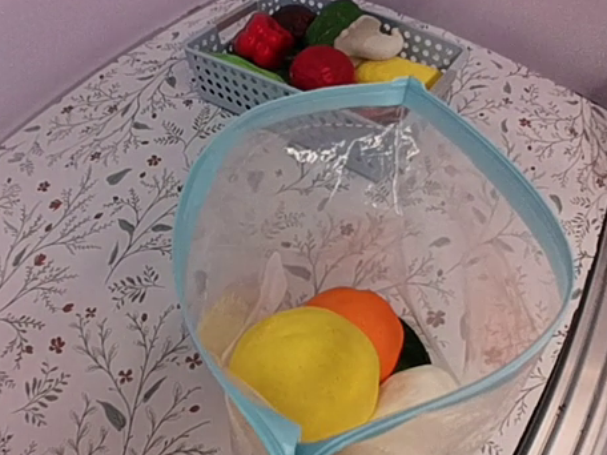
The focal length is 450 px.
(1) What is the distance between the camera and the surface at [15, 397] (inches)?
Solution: 13.2 inches
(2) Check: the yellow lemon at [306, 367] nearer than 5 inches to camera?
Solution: No
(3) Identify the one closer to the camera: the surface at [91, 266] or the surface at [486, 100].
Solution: The surface at [91, 266]
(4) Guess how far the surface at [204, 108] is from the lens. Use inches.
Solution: 21.9 inches
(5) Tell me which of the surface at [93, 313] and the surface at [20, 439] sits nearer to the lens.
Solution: The surface at [20, 439]
